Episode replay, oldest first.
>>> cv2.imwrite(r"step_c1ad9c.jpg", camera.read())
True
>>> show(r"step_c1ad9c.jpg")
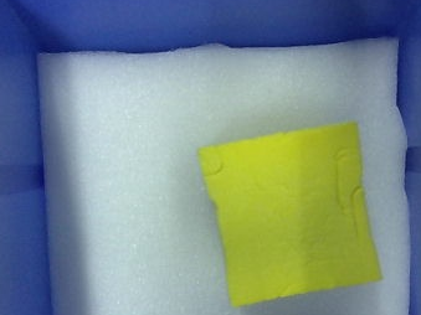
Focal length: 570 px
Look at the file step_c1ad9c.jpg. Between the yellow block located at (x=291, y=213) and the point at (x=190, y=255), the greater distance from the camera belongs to the point at (x=190, y=255).
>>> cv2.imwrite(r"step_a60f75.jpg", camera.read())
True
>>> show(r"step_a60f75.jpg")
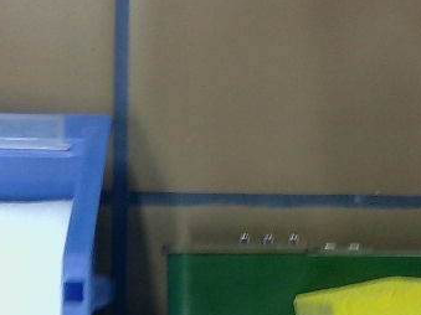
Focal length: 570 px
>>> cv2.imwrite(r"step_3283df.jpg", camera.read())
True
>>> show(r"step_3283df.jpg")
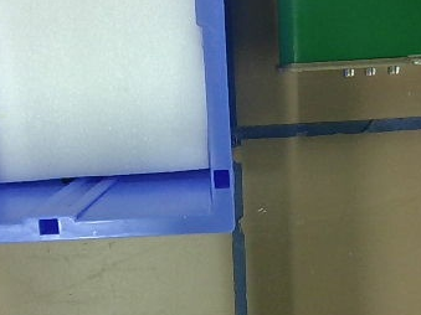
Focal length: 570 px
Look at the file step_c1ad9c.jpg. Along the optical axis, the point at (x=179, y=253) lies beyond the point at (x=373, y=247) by 6.3 cm.
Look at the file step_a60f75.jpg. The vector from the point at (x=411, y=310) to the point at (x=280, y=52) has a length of 21.0 cm.
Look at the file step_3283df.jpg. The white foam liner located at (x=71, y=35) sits 40.7 cm from the camera.
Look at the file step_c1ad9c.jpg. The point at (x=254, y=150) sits 21.4 cm from the camera.
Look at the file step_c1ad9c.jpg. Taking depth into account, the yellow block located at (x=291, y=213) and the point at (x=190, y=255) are 7.8 cm apart.
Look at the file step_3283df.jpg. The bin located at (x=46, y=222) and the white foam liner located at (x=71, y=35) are 15.2 cm apart.
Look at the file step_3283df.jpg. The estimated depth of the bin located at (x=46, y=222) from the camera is 31.4 cm.
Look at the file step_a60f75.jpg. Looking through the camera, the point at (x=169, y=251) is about 32.0 cm away.
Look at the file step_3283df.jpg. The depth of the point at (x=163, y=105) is 41.0 cm.
